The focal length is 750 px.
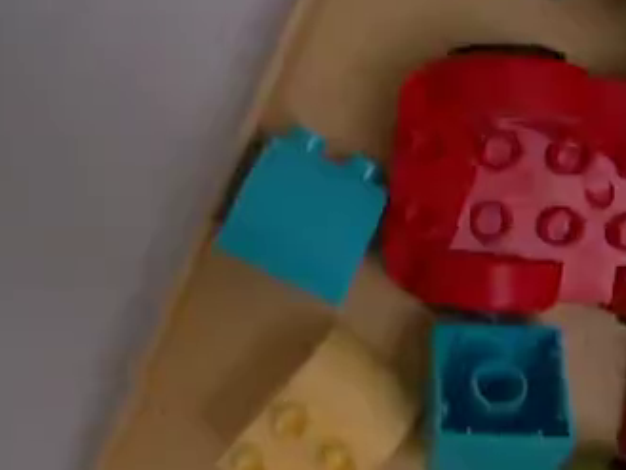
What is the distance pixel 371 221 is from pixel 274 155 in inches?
1.10

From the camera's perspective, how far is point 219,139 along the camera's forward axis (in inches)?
8.06

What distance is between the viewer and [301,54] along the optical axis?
0.199 metres

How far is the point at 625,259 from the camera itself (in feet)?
0.576

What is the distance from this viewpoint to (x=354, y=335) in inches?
7.93

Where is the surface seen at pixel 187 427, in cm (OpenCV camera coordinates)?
(-3.6, 5.5, 20.8)

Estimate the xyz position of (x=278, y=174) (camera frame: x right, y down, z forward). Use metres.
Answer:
(-0.008, -0.014, 0.178)

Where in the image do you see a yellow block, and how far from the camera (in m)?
[318, 434], 0.189 m

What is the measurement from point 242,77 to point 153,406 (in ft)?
0.311

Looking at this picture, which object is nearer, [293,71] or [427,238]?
[427,238]

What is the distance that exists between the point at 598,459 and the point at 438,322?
0.060 meters

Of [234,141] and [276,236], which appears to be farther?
[234,141]

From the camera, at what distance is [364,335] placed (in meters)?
0.202

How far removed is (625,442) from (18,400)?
0.570 feet

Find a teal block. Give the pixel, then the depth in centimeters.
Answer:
(499, 404), 18.0 centimeters

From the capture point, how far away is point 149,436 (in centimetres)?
20.9

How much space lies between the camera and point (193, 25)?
203 millimetres

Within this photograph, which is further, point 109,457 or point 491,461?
point 109,457

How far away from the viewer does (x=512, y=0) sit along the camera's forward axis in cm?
19.4
